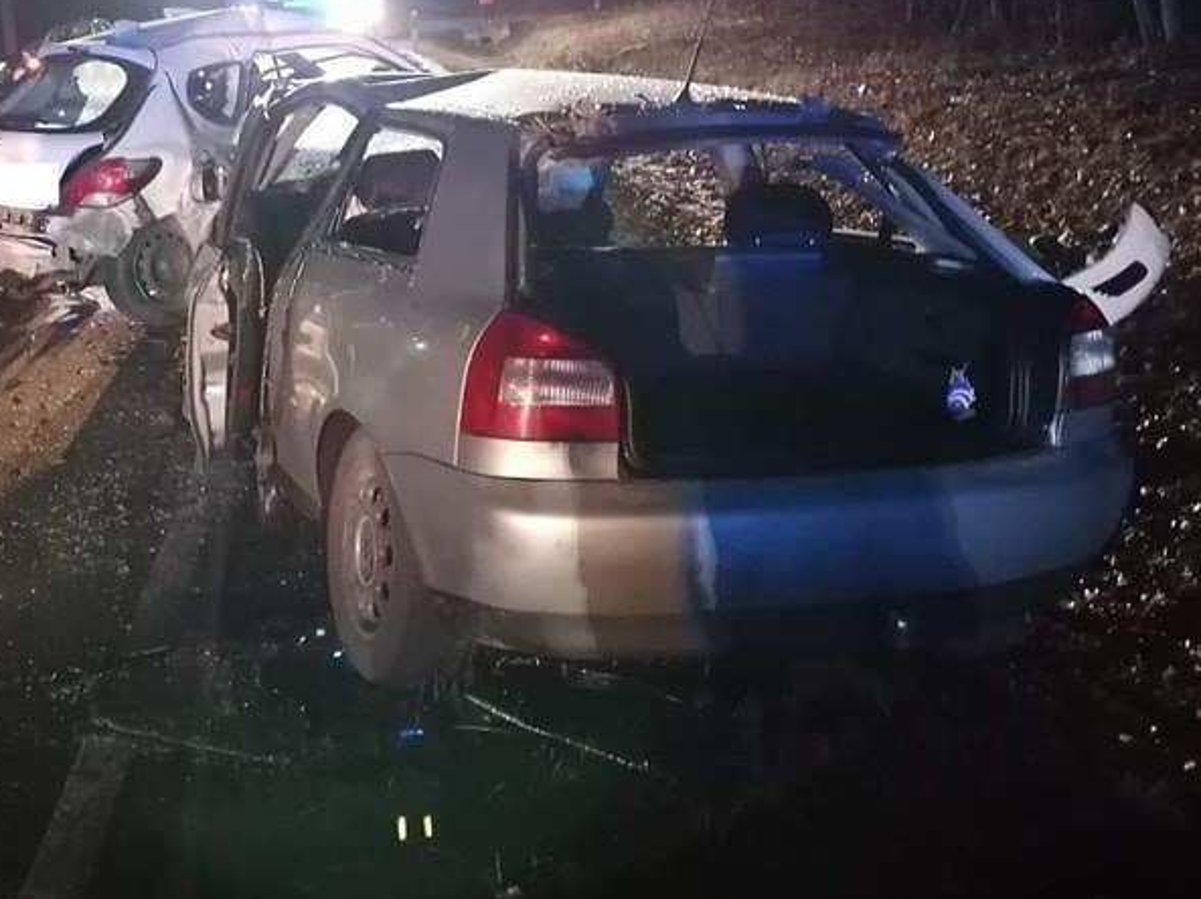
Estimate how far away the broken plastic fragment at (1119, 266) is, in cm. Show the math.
Opposite edges: (1159, 226), (1093, 303)
Actual size ≈ 27.1 cm
Size in pixels = √((1159 − 1093)² + (303 − 226)²) = 101 px
Focal length ≈ 1810 px
Distance from the camera = focal length × actual size ÷ size in pixels = 1810 × 27.1 ÷ 101 = 485.7 cm
